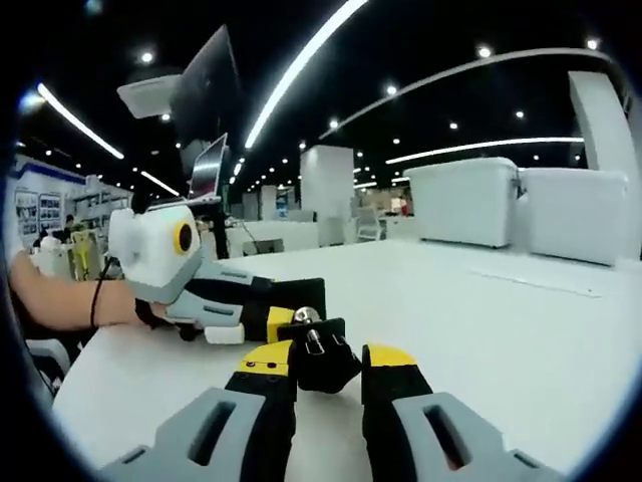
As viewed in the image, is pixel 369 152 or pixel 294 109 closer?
pixel 294 109

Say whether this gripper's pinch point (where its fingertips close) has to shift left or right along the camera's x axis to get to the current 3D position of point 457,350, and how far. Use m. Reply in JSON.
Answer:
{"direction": "right", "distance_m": 0.099}

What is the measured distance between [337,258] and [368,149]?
16.193 ft

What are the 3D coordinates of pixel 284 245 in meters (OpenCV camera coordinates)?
(-0.472, 0.033, 2.125)

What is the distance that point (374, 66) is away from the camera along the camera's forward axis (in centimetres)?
213.1

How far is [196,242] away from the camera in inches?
6.13

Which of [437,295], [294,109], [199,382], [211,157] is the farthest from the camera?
[294,109]

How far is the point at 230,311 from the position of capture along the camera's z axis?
0.143 meters

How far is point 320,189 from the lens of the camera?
4310 mm

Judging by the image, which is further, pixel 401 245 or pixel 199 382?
pixel 401 245

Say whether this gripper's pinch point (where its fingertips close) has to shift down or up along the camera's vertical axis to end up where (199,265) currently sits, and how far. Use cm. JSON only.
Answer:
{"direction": "up", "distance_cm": 3.4}

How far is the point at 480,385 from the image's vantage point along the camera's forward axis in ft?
0.313

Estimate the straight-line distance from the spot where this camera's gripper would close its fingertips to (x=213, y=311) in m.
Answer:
0.101

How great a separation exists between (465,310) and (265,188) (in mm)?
5177

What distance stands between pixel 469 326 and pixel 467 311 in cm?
3.6

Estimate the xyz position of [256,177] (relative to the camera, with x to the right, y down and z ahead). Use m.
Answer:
(-1.862, -1.626, 4.895)

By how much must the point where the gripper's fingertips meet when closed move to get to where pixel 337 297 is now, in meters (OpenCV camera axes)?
(-0.002, 0.024, 0.168)

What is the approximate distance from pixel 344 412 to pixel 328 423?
1.3 centimetres

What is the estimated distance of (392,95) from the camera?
2611 millimetres

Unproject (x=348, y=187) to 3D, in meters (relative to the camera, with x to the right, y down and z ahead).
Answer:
(0.388, -1.200, 4.514)

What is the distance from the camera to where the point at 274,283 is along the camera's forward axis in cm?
18.6

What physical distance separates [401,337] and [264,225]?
2.013m

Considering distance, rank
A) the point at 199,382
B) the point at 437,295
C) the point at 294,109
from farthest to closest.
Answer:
the point at 294,109 > the point at 437,295 > the point at 199,382

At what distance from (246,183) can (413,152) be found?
420.3 cm

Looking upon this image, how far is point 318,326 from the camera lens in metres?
0.141

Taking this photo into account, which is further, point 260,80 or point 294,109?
point 294,109

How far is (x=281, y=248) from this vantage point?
2131 millimetres
